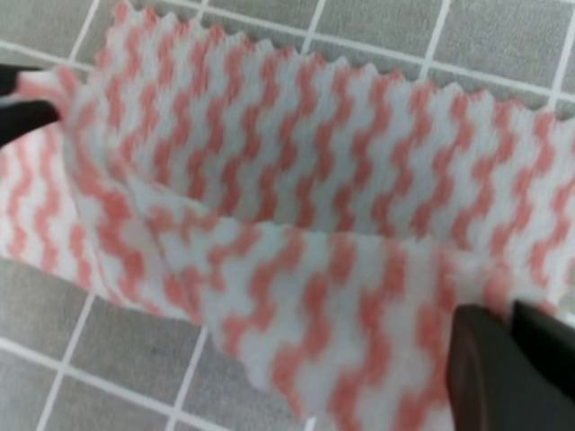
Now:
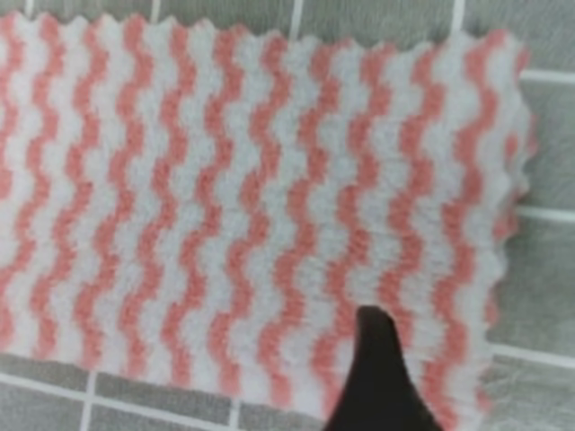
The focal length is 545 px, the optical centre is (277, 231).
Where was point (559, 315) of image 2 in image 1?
out of view
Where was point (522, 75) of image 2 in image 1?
out of view
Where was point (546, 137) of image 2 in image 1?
out of view
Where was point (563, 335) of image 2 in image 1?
out of view
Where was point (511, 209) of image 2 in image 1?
out of view
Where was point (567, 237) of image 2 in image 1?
out of view
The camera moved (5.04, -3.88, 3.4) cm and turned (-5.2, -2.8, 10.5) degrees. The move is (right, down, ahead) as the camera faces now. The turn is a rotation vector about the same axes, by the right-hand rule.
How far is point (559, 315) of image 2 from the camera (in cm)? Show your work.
Same point in image 1: out of view, so can't triangulate
Estimated depth: about 14.8 cm
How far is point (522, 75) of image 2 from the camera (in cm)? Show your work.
Same point in image 1: out of view, so can't triangulate
Estimated depth: about 15.5 cm
